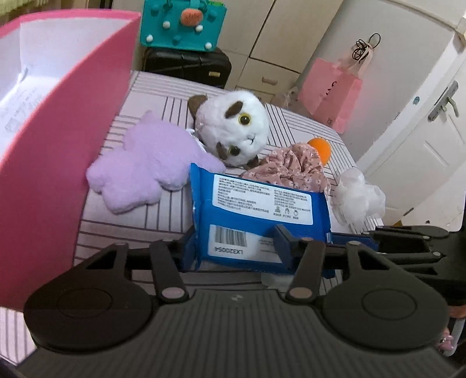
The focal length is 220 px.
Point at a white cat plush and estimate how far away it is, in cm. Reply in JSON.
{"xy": [236, 128], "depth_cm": 18.7}
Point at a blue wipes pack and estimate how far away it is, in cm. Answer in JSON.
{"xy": [262, 201], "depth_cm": 17.1}
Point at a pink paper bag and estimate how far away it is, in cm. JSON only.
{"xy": [332, 90], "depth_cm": 80.7}
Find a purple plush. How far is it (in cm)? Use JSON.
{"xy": [146, 163], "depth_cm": 15.9}
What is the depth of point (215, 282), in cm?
15.3
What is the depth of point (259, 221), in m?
0.16
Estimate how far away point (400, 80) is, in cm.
55.7
